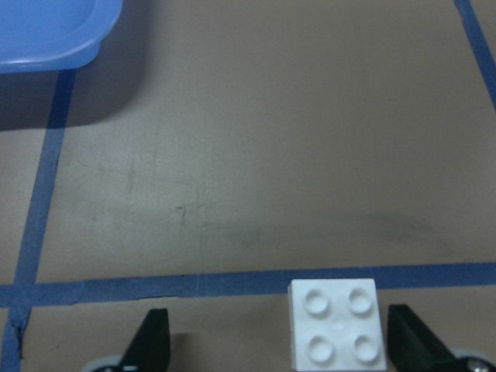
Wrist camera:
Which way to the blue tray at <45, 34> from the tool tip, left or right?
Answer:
Left
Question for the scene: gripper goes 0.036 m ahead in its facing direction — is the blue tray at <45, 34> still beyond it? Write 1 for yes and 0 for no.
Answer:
1
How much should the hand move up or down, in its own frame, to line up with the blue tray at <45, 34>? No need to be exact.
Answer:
Up by 0.14 m
